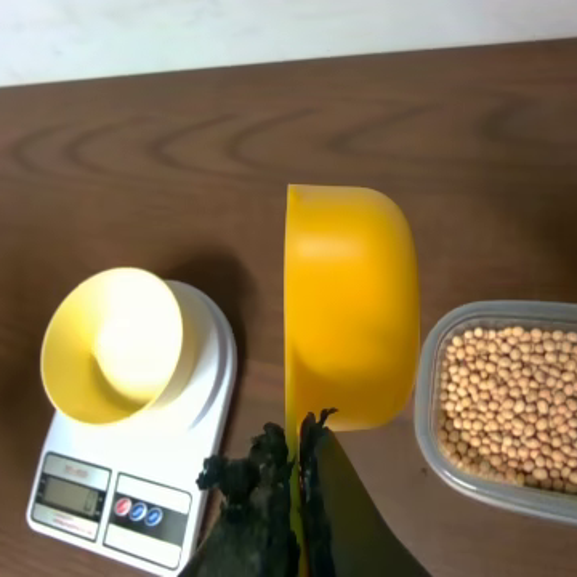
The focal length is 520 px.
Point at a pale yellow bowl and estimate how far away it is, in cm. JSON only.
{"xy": [117, 347], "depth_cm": 42.3}
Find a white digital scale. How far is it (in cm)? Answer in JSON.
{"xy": [117, 499], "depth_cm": 40.3}
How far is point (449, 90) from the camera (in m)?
0.475
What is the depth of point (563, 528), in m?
0.329
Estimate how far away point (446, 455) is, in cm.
31.3
